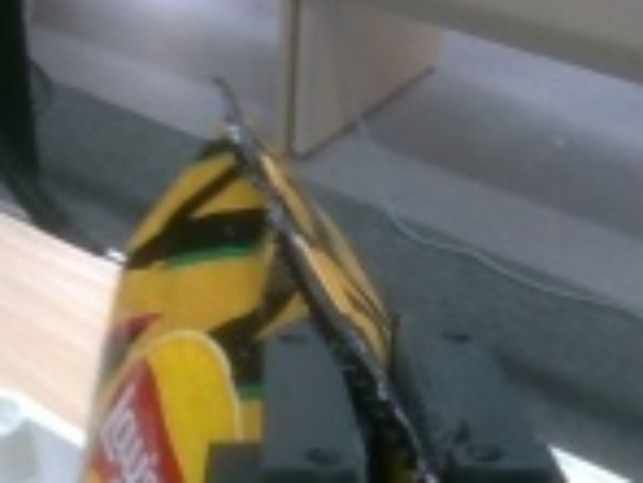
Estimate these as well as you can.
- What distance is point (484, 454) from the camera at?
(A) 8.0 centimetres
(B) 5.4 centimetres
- A
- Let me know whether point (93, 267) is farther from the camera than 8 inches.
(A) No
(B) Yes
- B
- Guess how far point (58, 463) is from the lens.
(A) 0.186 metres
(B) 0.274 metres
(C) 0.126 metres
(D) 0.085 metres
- B
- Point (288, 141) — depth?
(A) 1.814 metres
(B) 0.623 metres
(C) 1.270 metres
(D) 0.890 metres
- A
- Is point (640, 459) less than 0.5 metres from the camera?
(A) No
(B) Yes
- A
